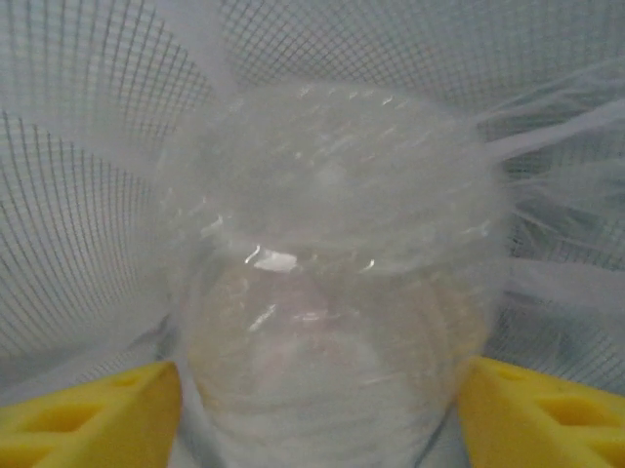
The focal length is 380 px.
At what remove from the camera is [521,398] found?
0.07 meters

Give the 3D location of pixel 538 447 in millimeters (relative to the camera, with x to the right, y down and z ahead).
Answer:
(36, 34, 60)

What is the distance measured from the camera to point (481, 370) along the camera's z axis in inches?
3.22

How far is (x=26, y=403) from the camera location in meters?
0.07

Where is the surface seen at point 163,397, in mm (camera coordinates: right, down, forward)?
(-34, 37, 85)

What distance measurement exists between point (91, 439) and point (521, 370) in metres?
0.08

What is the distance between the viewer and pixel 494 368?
0.08m

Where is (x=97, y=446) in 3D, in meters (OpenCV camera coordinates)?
(-0.035, 0.034, 0.061)

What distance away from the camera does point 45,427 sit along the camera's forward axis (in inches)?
2.68

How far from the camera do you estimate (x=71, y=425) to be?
72 mm

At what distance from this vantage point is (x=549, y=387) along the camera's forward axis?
73 millimetres

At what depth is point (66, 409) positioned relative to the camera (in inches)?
2.81

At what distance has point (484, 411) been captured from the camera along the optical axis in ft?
0.26
